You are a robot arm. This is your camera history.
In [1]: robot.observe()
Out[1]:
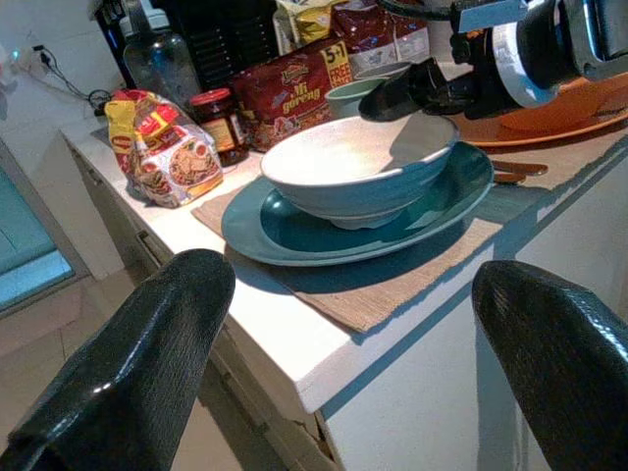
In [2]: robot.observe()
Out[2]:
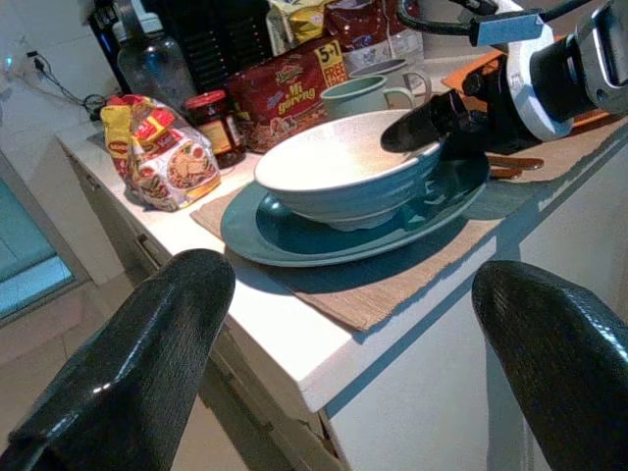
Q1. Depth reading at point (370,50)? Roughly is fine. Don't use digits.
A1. Sixty-two centimetres.

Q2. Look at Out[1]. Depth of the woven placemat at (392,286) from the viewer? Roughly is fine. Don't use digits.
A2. Twenty-seven centimetres.

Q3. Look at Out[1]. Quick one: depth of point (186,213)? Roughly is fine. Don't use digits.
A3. Forty-eight centimetres.

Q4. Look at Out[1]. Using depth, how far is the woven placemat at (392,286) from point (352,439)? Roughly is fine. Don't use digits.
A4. Thirteen centimetres.

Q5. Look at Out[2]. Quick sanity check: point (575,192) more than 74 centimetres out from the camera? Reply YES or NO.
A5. NO.

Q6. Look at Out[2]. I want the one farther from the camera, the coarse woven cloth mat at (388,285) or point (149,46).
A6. Point (149,46).

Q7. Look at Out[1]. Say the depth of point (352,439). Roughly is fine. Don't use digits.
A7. Thirty-one centimetres.

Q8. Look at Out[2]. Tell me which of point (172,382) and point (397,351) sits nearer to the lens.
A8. Point (172,382).

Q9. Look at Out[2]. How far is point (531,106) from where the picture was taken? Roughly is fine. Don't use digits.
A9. Twenty-four centimetres.

